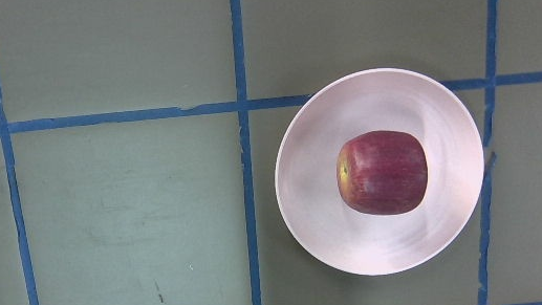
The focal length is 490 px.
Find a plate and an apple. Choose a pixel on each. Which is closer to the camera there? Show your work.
Plate: pixel (315, 221), depth ~ 48.9 cm
Apple: pixel (383, 173), depth ~ 41.0 cm
Depths: 41.0 < 48.9
Closer: apple
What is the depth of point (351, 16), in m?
0.456
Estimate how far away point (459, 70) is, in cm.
46.6
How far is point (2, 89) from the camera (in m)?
0.475
